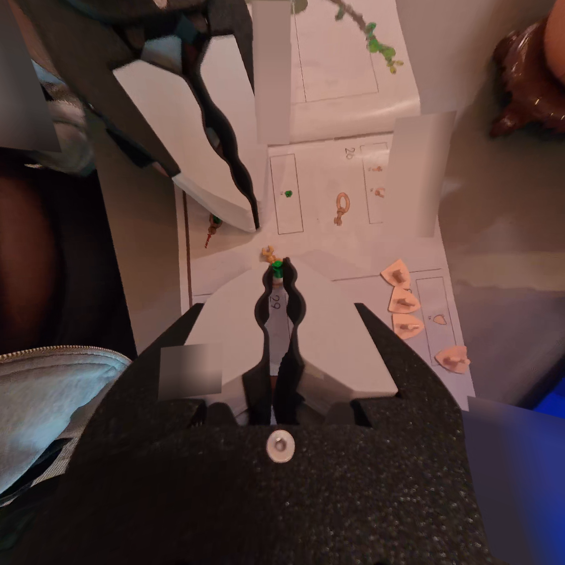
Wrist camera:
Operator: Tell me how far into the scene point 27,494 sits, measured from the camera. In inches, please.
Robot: Somewhere near 7.6 in.
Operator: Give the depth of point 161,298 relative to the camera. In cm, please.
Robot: It's about 16.0 cm away.
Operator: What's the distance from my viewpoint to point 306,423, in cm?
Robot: Maybe 14.6 cm.
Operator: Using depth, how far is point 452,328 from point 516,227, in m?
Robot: The distance is about 0.082 m.
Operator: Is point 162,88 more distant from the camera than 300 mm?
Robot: No
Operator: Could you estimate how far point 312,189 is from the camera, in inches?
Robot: It's 6.6 in away.
